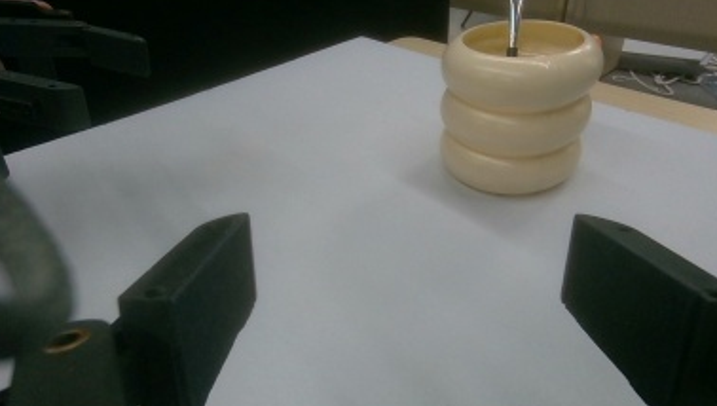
**Question:** Estimate how far the point at x=384, y=257 lies from the brush at x=514, y=14 in the physical scene. Write numbers in words.
**Answer:** Twenty centimetres.

**Question:** What's the depth to the holder? Write numbers in words.
**Answer:** Twenty-five centimetres.

